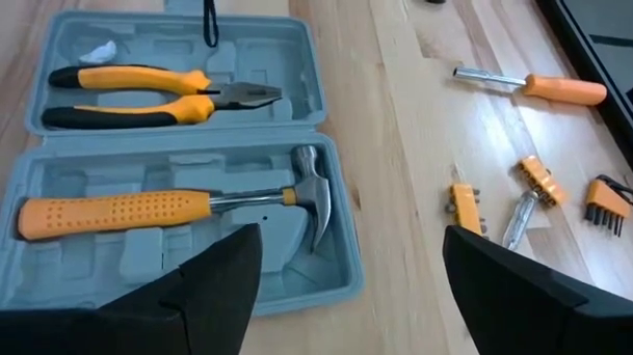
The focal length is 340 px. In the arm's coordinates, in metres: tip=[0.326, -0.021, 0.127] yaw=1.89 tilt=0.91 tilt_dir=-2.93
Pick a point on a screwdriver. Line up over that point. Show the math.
Screwdriver: pixel (566, 89)
Spot straight below the gripper: (322, 306)
Gap right in the picture ≈ 0.254 m
Gap up in the picture ≈ 0.226 m
Picture right, in the arm's axes = (cos(yaw), sin(yaw)) = (cos(1.89), sin(1.89)) = (-0.314, 0.949)
Picture up, in the arm's axes = (-sin(yaw), cos(yaw)) = (-0.949, -0.314)
Move = gap right * picture right + gap up * picture up = 0.254 * (-0.314, 0.949) + 0.226 * (-0.949, -0.314) = (-0.294, 0.170) m
Goal = tip + move = (0.326, -0.021) + (-0.294, 0.170) = (0.032, 0.149) m
Length of the move = sqrt((-0.294)^2 + 0.170^2) = 0.340 m
Lined up before the move (within 0.02 m)? 0.340 >= 0.02, so no
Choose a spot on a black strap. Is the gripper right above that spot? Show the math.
Black strap: pixel (206, 35)
Spot straight below the gripper: (322, 306)
Gap right in the picture ≈ -0.107 m
Gap up in the picture ≈ 0.218 m
Picture right, in the arm's axes = (cos(yaw), sin(yaw)) = (cos(1.89), sin(1.89)) = (-0.314, 0.949)
Picture up, in the arm's axes = (-sin(yaw), cos(yaw)) = (-0.949, -0.314)
Move = gap right * picture right + gap up * picture up = -0.107 * (-0.314, 0.949) + 0.218 * (-0.949, -0.314) = (-0.173, -0.170) m
Goal = tip + move = (0.326, -0.021) + (-0.173, -0.170) = (0.153, -0.191) m
Length of the move = sqrt((-0.173)^2 + (-0.170)^2) = 0.243 m
Lined up (within 0.02 m)? 0.243 >= 0.02, so no
